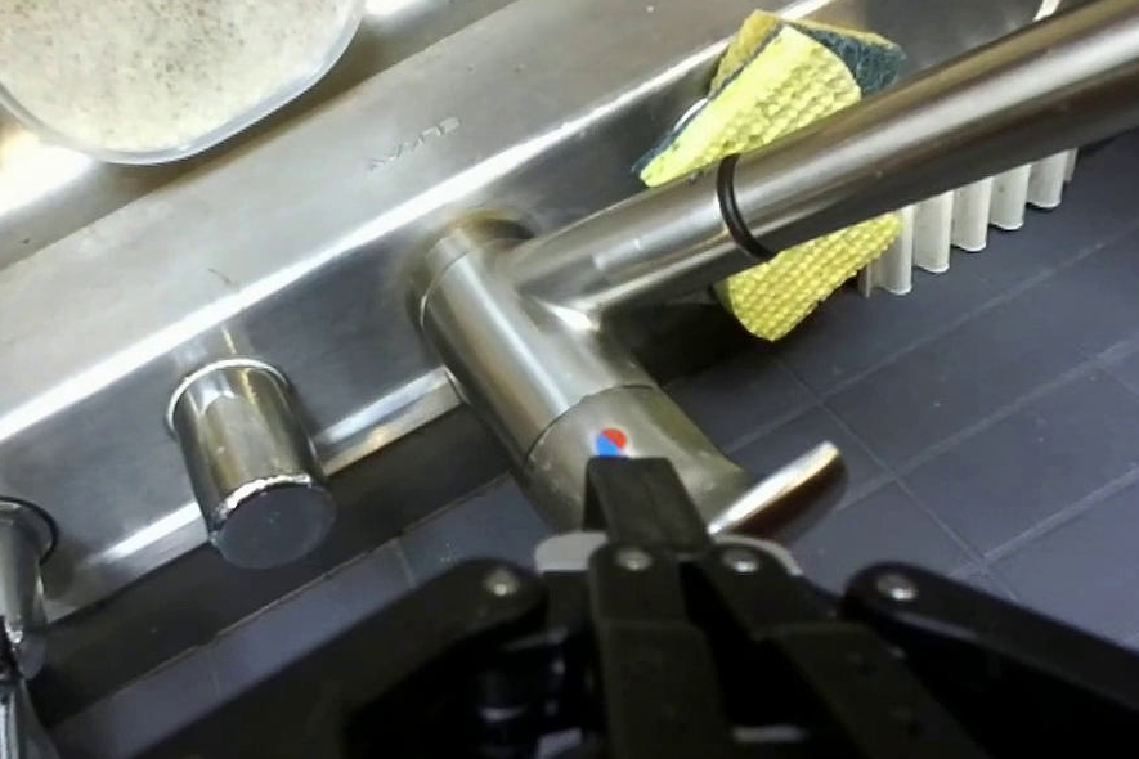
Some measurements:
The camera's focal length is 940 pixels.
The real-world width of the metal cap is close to 42 mm.
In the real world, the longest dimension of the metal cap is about 77 mm.
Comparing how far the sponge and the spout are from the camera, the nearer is the spout.
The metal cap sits 306 mm from the camera.
